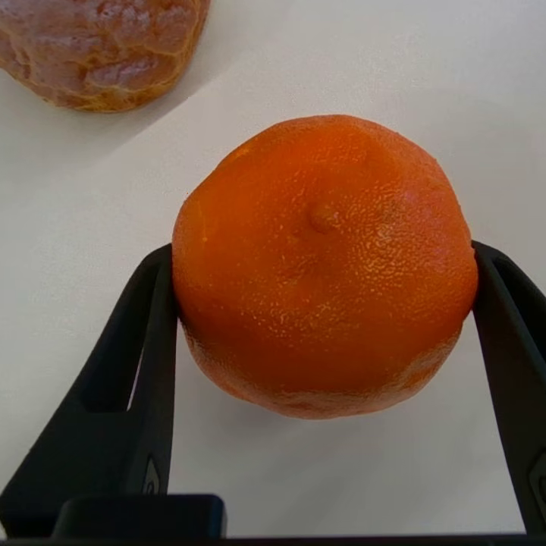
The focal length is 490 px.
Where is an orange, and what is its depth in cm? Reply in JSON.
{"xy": [327, 268], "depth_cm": 8.8}
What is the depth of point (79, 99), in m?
0.150
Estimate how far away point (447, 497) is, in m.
0.182
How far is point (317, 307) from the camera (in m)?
0.089
